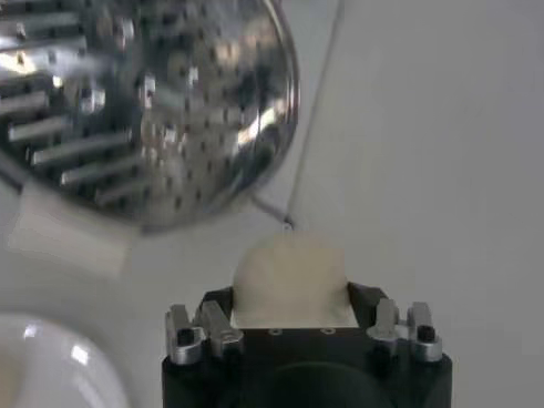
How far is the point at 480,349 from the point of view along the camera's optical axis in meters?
0.34

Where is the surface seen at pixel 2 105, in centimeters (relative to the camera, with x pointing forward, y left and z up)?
(29.8, 21.9, 8.0)

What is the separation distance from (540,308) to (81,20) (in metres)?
0.50

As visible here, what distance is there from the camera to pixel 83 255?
0.908 feet

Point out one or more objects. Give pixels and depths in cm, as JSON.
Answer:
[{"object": "bun", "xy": [290, 281], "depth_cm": 22.5}]

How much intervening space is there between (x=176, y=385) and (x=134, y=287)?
373 millimetres

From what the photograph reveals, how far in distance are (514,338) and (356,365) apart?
276 mm

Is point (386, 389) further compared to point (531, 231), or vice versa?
point (531, 231)

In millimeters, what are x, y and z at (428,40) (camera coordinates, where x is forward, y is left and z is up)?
(526, -226, 236)

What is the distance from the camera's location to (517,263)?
34.4cm

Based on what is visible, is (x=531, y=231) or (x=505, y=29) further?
(x=505, y=29)

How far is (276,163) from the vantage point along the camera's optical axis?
0.35m

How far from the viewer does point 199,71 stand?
0.40 m

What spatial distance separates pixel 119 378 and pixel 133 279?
0.12 m

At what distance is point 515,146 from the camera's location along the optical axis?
369 millimetres

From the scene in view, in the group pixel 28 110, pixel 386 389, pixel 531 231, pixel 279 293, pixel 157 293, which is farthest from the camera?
pixel 157 293

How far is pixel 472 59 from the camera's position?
45.4 cm

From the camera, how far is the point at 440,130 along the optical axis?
0.45m
